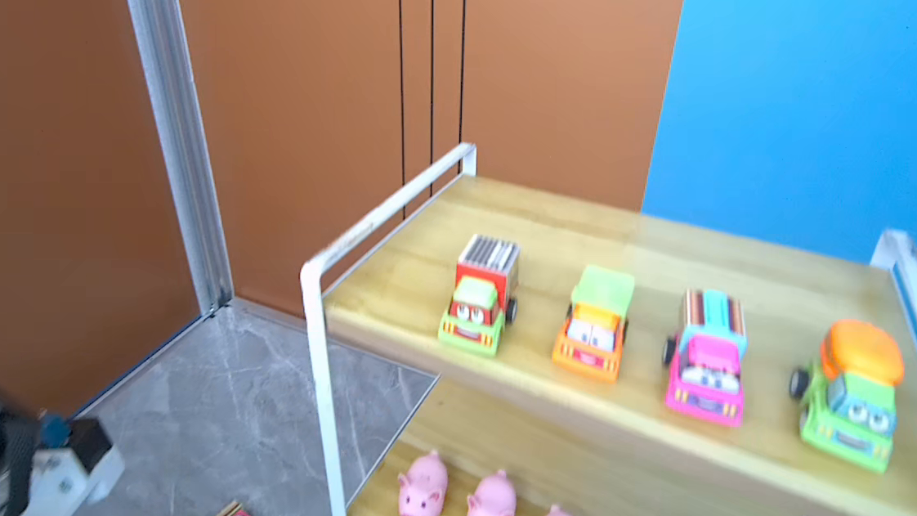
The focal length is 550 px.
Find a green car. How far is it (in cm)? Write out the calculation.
Position in the image: (852, 432)
Opposite edges: (827, 451), (858, 375)
Apparent size = √((858 − 827)² + (451 − 375)²) = 82 px
Physical size ≈ 3.1 cm
Distance from the camera = focal length × physical size / apparent size = 550 × 3.1 / 82 = 20.8 cm
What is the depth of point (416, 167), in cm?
66.3
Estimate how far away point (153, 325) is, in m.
0.805
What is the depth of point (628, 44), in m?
0.507
